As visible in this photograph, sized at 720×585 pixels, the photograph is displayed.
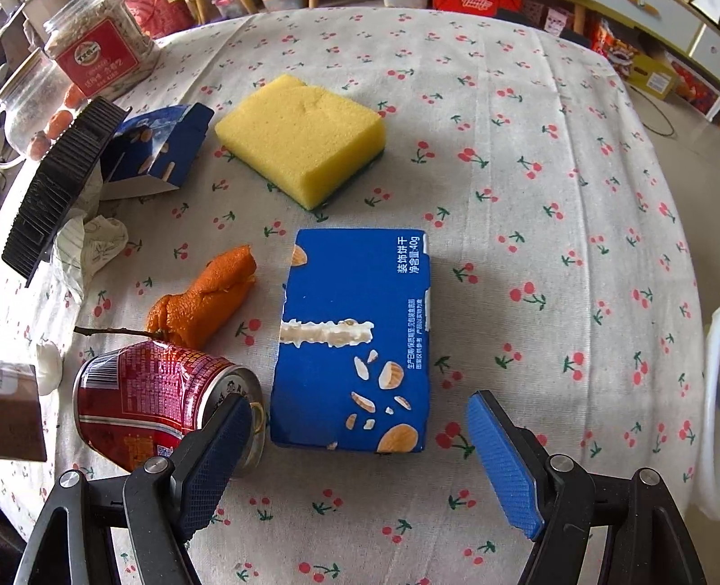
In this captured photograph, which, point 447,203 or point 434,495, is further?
point 447,203

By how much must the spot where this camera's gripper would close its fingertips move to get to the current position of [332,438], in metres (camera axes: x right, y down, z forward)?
(-0.011, 0.013, -0.019)

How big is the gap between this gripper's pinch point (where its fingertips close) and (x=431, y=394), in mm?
30

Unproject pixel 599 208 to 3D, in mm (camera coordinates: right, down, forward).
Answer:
(144, -56, 152)

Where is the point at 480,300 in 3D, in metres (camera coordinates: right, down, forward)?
(0.055, -0.001, 0.144)

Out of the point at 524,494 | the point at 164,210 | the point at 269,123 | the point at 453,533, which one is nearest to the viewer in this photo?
the point at 524,494

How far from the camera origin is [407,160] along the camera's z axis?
0.17 m

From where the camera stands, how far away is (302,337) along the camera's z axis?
0.12m

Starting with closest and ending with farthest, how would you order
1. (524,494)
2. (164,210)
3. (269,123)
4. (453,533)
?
(524,494) < (453,533) < (269,123) < (164,210)

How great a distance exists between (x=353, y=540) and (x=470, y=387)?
0.285 ft

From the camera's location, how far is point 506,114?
0.578ft

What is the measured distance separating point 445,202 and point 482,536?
0.17 m

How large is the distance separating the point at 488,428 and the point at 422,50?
0.27 meters

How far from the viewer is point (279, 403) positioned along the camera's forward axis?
4.52 inches

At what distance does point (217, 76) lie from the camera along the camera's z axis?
0.22 metres

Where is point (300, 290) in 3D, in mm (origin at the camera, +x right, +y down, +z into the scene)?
(-24, -5, 128)

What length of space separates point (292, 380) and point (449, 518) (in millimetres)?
92

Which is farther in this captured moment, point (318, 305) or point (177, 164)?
point (177, 164)

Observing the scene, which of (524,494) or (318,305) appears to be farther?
(318,305)

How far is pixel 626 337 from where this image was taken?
0.13m

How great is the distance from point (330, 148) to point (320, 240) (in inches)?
1.85

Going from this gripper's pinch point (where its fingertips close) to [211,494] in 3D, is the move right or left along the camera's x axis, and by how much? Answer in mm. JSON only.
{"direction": "left", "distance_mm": 42}

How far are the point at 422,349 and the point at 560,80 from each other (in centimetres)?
25.6

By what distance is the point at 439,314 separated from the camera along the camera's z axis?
0.14 meters

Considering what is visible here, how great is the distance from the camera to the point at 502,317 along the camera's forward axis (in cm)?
14.0

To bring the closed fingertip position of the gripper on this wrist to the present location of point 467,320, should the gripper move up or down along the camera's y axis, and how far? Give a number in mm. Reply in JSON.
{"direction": "up", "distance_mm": 28}

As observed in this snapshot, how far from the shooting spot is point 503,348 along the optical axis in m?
0.14
